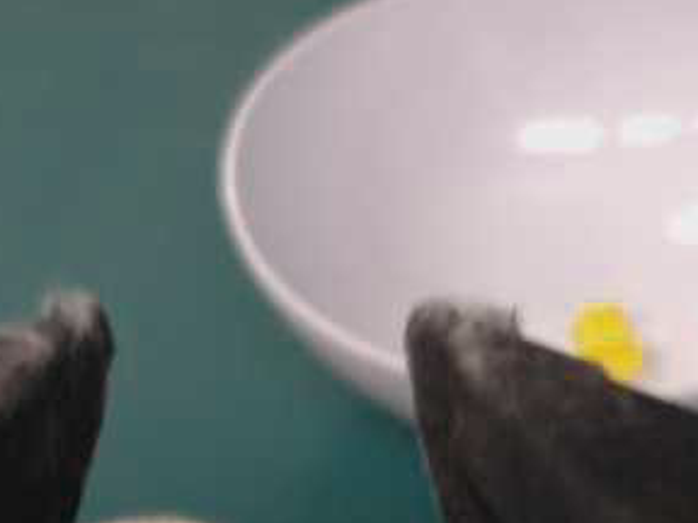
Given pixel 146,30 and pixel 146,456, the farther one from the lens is pixel 146,30.
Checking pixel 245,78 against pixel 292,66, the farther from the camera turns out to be pixel 245,78.
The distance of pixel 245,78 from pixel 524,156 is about 110 mm.
